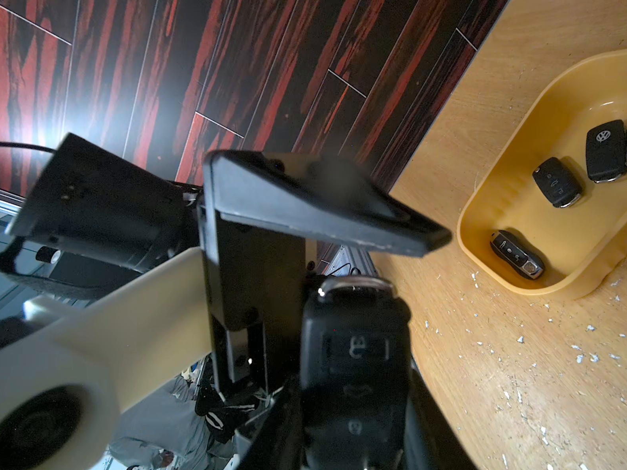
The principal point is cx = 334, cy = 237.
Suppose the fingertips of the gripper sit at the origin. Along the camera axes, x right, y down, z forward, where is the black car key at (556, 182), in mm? [257, -110, 226]
